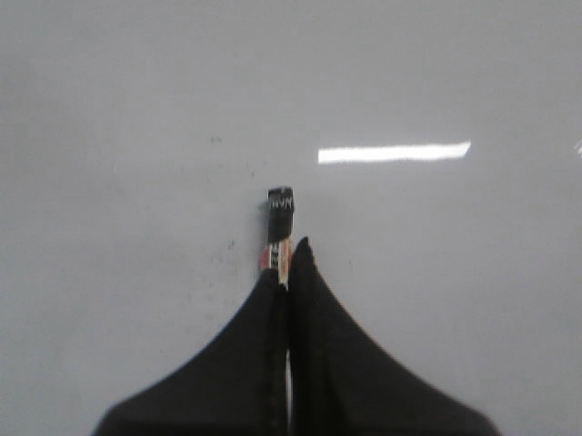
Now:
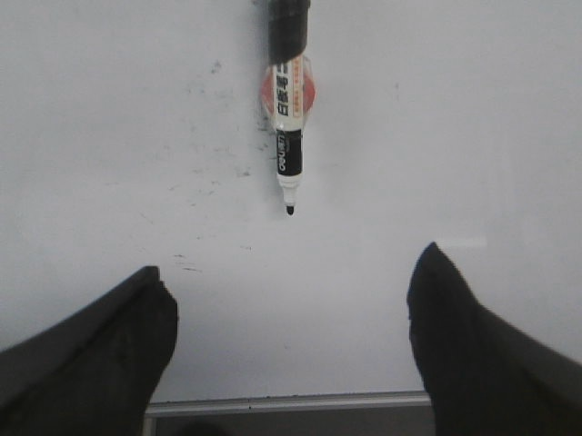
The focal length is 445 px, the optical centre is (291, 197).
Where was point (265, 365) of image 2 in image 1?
out of view
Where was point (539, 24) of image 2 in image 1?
[434, 227]
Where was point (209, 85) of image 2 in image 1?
[226, 256]
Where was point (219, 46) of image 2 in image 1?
[235, 232]
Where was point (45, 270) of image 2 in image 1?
[73, 400]
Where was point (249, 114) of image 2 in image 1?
[251, 276]
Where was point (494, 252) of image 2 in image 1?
hidden
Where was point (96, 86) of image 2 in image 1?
[151, 254]
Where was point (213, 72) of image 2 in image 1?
[229, 247]
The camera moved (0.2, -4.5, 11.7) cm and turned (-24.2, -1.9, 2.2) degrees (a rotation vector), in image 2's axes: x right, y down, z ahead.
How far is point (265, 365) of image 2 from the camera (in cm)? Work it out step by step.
Same point in image 1: out of view, so can't triangulate
Depth by eye ≈ 36.6 cm
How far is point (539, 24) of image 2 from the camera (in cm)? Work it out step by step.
Same point in image 1: (434, 227)
Lens distortion: small
Corrected for the turn = (434, 227) rotated by (24.2, 1.9, -2.2) degrees = (458, 25)
Disparity in x = 458 - 539 = -81 px
Pixels from centre = 458 - 291 = 167 px
Depth = (focal length × move right - pixels from centre × move ahead) / disparity = (445 × 0.2 - 167 × 11.7) / (-81) = (89 - 1953.9) / (-81) = -1864.9 / (-81) = 23.0 cm
